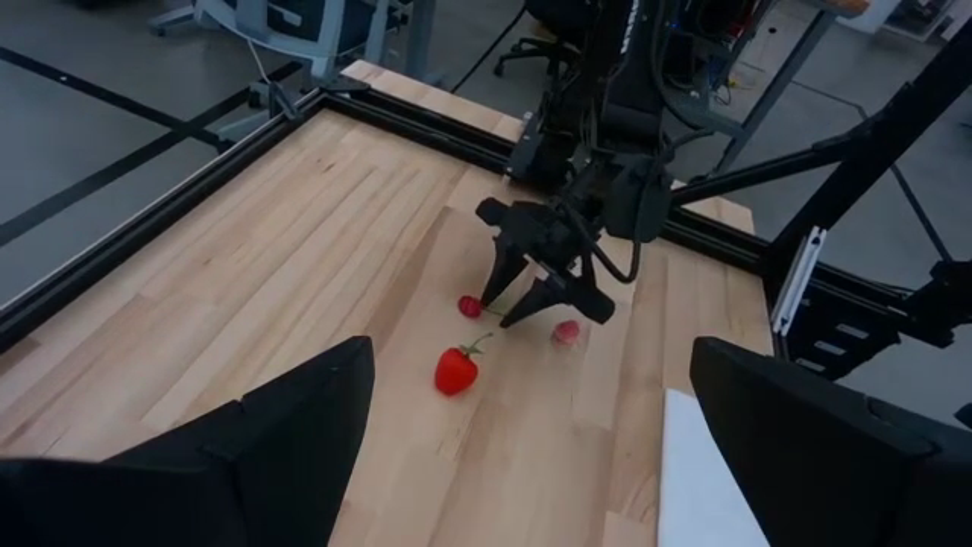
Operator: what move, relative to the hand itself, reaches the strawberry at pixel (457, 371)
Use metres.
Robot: 0.042 m to the left, then 0.191 m down, then 0.317 m forward
